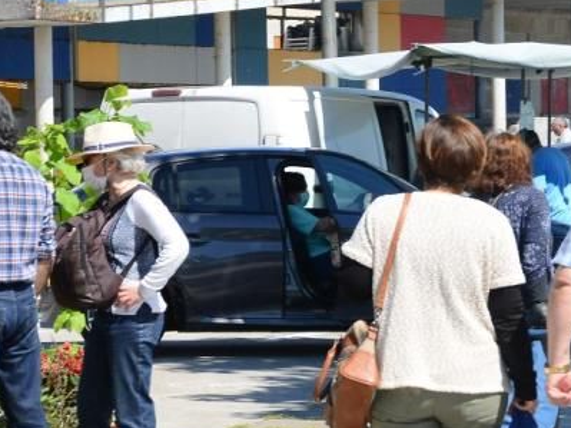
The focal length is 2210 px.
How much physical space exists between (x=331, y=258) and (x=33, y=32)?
19010mm

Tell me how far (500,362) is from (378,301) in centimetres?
40

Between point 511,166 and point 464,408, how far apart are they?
13.3 feet

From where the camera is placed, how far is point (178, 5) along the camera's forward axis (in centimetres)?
3492

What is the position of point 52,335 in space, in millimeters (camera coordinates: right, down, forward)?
(-1890, 987, 17860)

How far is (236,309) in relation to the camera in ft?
52.2

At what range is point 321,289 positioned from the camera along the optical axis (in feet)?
51.8

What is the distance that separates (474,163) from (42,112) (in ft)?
87.3

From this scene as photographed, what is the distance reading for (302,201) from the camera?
16.0 meters

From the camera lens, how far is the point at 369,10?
40476 millimetres

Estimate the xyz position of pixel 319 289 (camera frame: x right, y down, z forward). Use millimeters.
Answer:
(244, 540, 15808)

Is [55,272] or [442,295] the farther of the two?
[55,272]

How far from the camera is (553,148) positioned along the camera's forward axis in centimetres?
1585

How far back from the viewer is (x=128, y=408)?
874 cm

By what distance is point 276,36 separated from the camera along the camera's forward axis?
137ft

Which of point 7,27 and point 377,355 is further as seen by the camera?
point 7,27

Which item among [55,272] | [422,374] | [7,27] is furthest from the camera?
[7,27]

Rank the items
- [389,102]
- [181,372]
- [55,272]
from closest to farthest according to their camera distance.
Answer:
1. [55,272]
2. [181,372]
3. [389,102]

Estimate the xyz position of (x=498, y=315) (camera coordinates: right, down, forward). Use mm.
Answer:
(635, 304, 6670)

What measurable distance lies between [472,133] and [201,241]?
371 inches

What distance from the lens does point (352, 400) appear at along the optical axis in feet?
21.5

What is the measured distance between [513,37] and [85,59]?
16.4 metres

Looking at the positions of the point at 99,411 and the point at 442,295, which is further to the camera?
the point at 99,411
